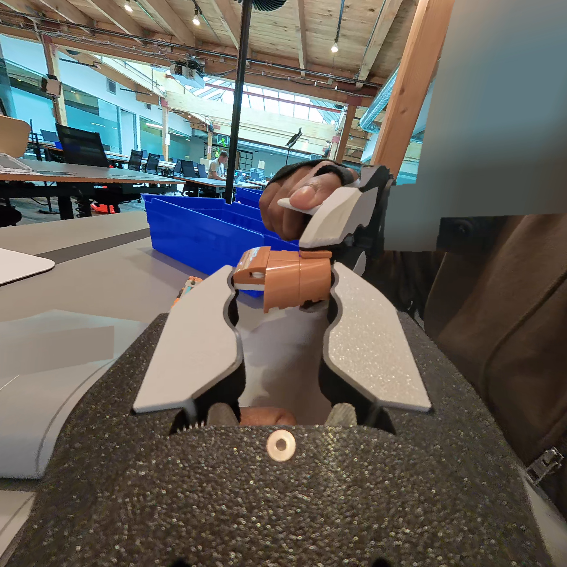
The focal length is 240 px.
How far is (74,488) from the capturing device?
0.047 m

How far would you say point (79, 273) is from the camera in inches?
13.37

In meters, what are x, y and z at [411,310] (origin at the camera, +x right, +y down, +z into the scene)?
(0.211, 0.045, 0.393)

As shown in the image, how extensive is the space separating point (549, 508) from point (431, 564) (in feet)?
0.810

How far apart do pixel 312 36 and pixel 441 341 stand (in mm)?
5963

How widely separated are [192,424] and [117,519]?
0.025 meters

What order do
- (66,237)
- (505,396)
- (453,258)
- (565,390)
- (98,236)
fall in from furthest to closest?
1. (98,236)
2. (66,237)
3. (453,258)
4. (505,396)
5. (565,390)

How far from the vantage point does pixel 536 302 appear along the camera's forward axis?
0.694 ft

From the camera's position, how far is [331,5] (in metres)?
3.442

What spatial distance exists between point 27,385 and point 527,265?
388mm

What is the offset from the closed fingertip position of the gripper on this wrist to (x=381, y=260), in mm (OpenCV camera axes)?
(156, -28, 235)

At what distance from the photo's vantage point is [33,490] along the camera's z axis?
11.8cm

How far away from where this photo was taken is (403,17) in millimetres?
3287

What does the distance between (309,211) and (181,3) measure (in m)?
6.492

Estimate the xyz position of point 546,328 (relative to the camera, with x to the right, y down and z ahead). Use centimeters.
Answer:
(22.5, 3.9, 20.3)

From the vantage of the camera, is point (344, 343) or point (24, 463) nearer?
point (344, 343)

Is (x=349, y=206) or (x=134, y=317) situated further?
(x=134, y=317)

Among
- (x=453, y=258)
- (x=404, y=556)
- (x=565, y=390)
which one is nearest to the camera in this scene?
(x=404, y=556)

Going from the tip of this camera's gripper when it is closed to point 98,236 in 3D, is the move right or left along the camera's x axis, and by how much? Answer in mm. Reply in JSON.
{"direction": "left", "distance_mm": 375}

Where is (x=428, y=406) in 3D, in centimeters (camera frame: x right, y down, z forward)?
(3.7, 3.1, 6.1)

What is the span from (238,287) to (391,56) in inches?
233.85

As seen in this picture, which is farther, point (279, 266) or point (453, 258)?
point (453, 258)

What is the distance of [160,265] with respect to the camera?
415mm

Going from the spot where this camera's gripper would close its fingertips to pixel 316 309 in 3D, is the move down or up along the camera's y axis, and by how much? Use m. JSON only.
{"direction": "down", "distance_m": 0.026}

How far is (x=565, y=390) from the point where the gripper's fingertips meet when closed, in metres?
0.245

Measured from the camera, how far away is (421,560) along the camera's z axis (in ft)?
0.120

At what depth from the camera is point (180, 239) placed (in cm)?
42.1
